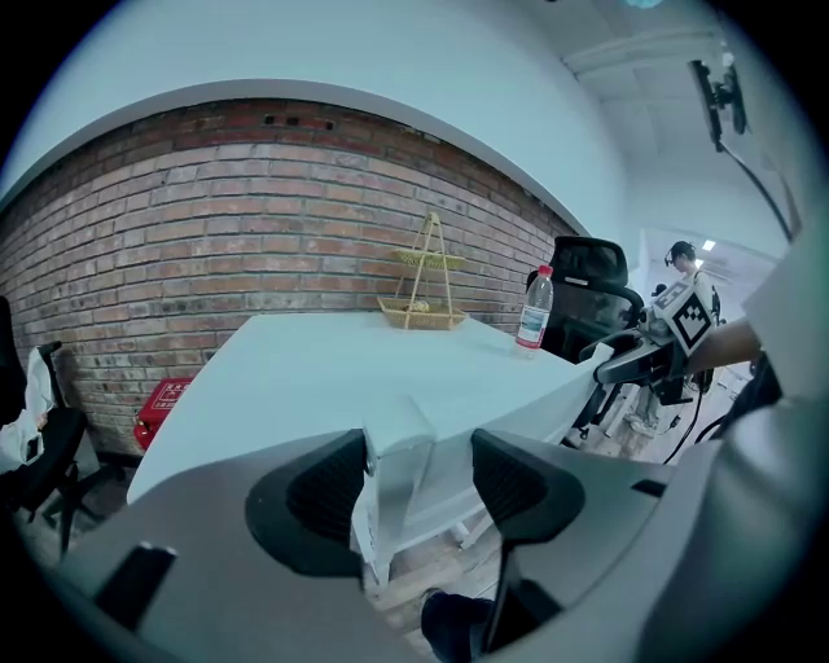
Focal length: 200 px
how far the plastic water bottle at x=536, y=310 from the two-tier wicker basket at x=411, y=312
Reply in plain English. Best guess: 12.0 inches.
